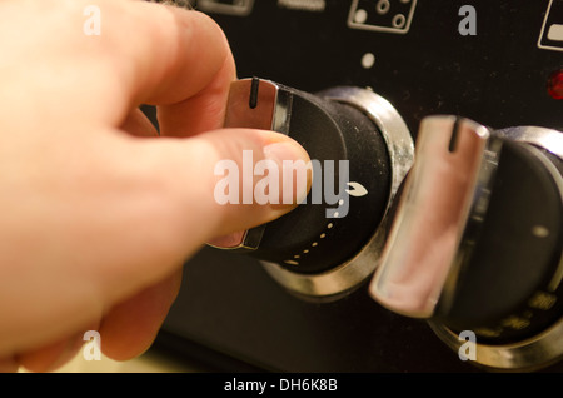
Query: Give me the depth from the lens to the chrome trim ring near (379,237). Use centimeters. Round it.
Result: 21
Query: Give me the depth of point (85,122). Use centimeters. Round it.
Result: 15
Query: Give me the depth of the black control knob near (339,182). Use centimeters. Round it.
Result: 19
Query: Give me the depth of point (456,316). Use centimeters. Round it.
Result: 16
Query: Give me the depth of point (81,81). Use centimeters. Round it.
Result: 15
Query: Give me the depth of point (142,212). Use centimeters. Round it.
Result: 15
